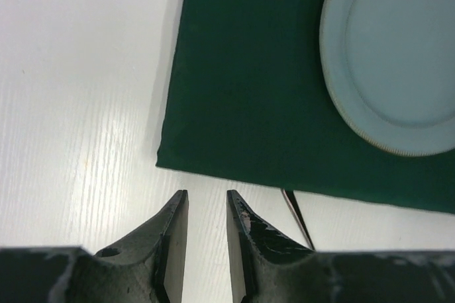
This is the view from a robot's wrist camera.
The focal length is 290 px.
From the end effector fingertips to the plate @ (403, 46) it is 0.261 m.
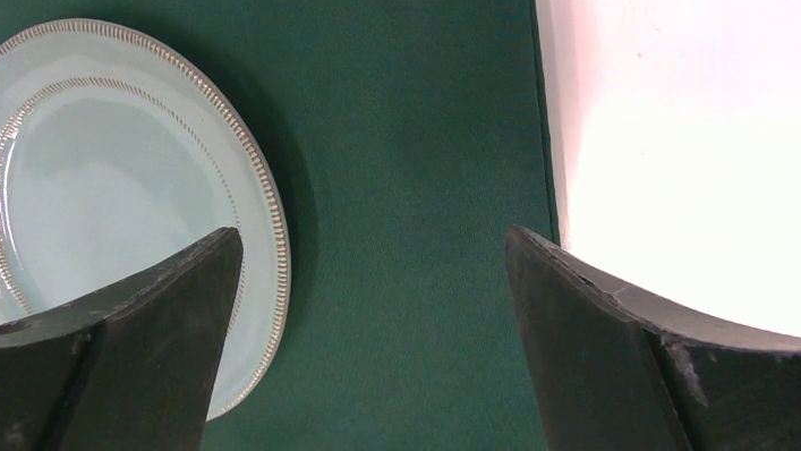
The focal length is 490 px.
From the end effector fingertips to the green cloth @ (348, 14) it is 0.110 m.
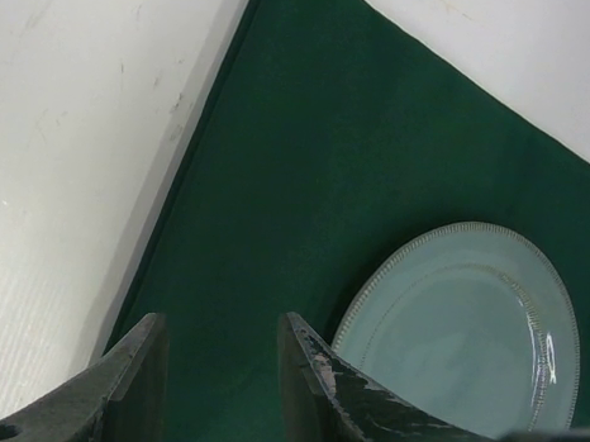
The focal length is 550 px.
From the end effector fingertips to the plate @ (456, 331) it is 0.269 m.
